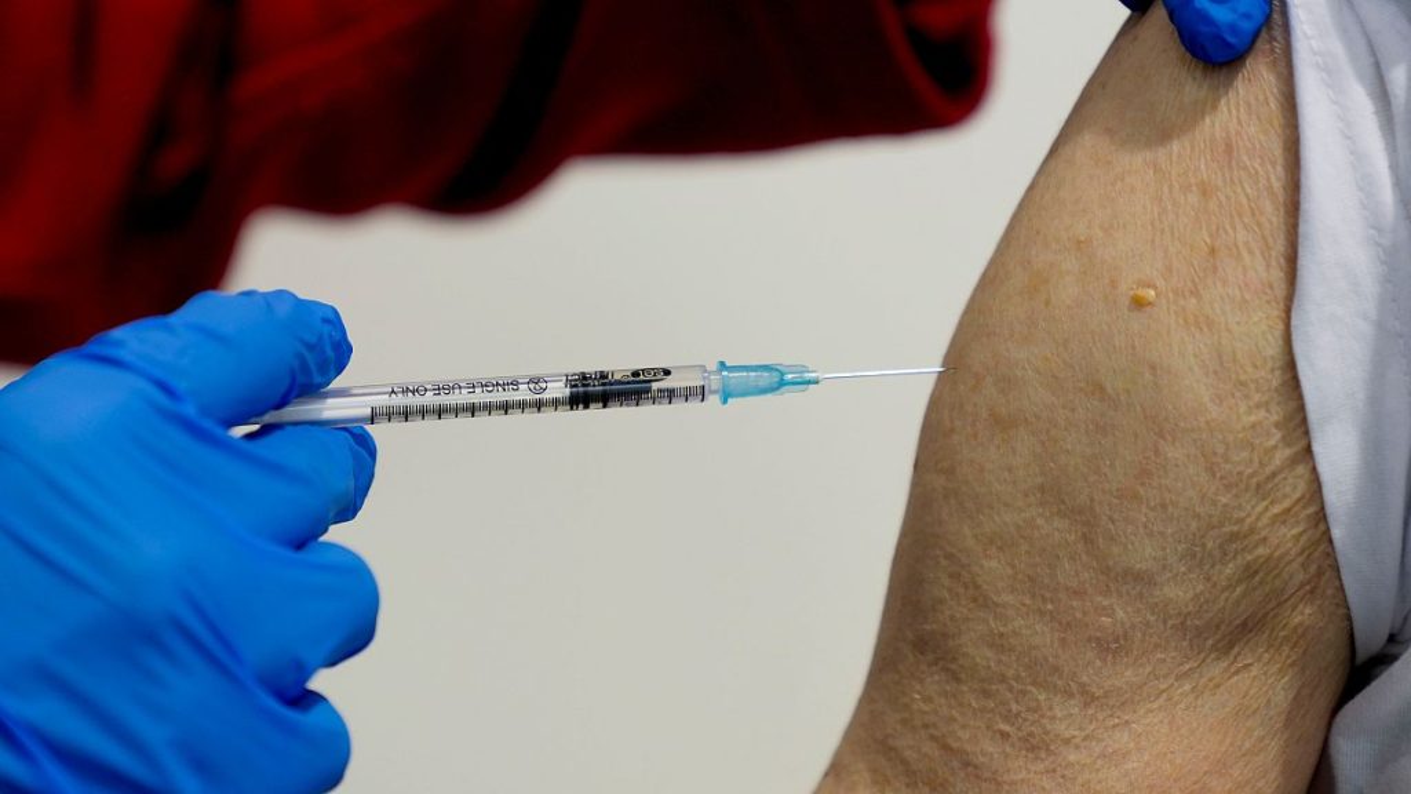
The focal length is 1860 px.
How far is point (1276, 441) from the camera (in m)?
0.267
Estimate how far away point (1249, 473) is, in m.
0.268
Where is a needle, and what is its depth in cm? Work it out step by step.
Location: (883, 374)
Edges: (819, 377), (954, 367)
Size in pixels = √((954 − 819)² + (377 − 367)²) = 135 px
True size ≈ 2.2 cm
Distance = focal length × true size / size in pixels = 1860 × 2.2 / 135 = 30.3 cm
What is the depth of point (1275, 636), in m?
0.275
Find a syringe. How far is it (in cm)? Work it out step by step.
Location: (553, 396)
Edges: (254, 418), (943, 367)
Size in pixels = √((943 − 254)² + (418 − 367)²) = 691 px
True size ≈ 11.3 cm
Distance = focal length × true size / size in pixels = 1860 × 11.3 / 691 = 30.4 cm
